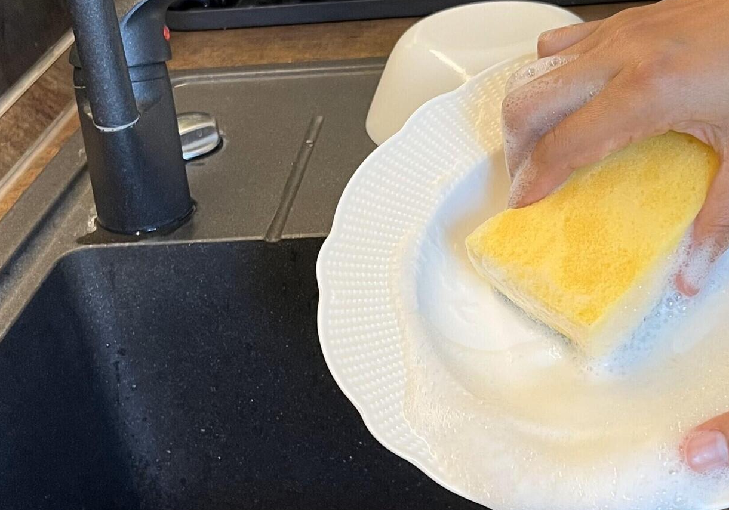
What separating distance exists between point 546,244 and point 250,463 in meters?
0.30

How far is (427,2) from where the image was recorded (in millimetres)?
1022

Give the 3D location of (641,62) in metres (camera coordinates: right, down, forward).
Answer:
(0.14, -0.10, 0.58)

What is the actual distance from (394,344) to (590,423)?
0.10m

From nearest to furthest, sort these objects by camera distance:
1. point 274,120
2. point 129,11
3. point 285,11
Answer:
point 129,11 → point 274,120 → point 285,11

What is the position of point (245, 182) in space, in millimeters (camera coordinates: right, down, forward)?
(-80, -50, 797)

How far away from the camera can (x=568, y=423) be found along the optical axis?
551 mm

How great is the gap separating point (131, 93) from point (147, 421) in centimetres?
23

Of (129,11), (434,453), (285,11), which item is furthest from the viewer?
(285,11)

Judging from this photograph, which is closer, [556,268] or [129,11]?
[556,268]

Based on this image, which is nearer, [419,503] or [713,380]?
[713,380]

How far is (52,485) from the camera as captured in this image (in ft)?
2.34

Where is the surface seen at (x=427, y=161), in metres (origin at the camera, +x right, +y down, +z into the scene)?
(0.04, -0.05, 0.67)

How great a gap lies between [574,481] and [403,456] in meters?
0.08

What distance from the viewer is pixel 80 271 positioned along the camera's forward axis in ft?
2.47

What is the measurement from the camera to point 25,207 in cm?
79

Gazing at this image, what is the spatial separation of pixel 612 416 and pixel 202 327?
31 cm

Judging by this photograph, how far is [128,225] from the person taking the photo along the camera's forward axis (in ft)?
2.46

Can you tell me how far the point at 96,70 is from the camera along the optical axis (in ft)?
2.25

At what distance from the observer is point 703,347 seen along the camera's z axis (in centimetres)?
58

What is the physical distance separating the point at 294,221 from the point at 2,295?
0.59ft

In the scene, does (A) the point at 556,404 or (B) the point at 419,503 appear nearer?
(A) the point at 556,404

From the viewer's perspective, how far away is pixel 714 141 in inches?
22.6
